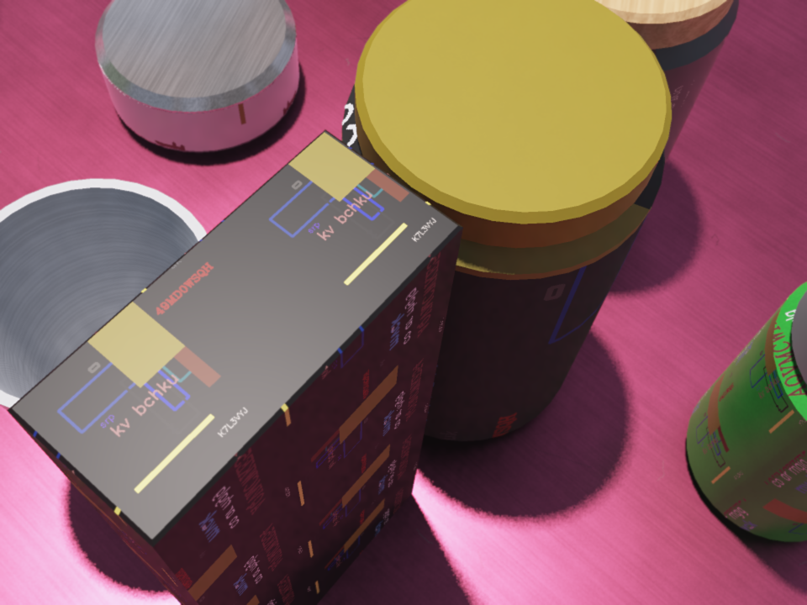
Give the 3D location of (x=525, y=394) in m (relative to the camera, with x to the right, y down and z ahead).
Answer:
(0.041, 0.031, 0.315)

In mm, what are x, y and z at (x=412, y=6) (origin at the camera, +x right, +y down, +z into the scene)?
(2, -79, 249)

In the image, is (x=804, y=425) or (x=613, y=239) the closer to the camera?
(x=613, y=239)

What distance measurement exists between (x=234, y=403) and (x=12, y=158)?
0.948ft

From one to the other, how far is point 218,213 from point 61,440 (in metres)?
0.245

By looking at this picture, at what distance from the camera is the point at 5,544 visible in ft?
1.066

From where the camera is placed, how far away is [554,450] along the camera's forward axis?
0.350 metres

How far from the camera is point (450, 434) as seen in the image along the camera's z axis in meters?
0.339

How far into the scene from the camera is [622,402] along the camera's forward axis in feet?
1.185

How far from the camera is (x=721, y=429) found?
1.031 ft

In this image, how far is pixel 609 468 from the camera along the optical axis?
0.348m

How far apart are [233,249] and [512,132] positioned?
0.285ft

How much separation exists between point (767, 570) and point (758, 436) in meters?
0.071

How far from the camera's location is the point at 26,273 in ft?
0.925

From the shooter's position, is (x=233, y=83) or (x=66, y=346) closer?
(x=66, y=346)

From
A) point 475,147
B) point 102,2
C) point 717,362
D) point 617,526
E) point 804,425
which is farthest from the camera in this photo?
point 102,2

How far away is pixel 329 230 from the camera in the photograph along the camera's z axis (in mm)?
179
